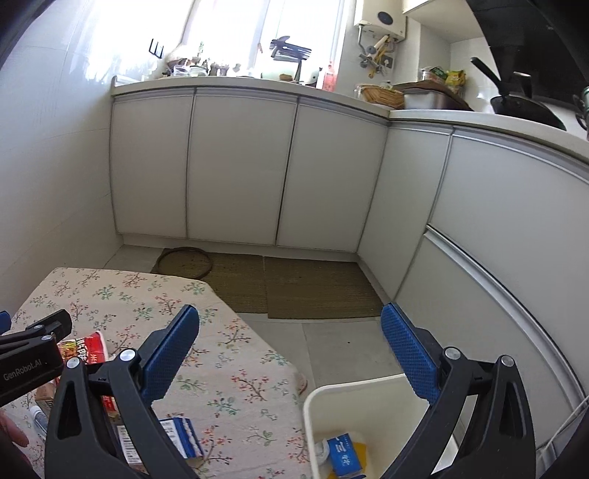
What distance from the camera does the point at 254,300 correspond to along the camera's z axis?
0.808 m

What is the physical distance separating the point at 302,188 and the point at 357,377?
72.8 cm

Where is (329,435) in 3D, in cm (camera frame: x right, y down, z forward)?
(8.6, 41.4, 35.6)

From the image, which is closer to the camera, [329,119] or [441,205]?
[441,205]

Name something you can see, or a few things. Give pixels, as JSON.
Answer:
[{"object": "white plastic bin", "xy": [313, 409]}]

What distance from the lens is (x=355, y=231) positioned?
1.039 metres

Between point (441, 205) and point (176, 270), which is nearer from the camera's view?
point (441, 205)

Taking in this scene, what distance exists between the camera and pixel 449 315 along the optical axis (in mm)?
480

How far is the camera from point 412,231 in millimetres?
690

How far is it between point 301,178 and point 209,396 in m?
0.817

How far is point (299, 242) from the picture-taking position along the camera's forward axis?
1034mm

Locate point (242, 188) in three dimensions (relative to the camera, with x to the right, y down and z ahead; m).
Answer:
(-0.190, -0.222, 0.880)

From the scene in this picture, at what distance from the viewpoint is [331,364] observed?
0.604 meters

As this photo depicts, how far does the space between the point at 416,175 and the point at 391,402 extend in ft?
2.219

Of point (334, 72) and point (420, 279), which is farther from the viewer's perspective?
point (334, 72)

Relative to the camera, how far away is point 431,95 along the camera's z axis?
54.7cm

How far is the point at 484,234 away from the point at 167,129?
1.086 meters

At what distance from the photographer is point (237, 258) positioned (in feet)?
3.383
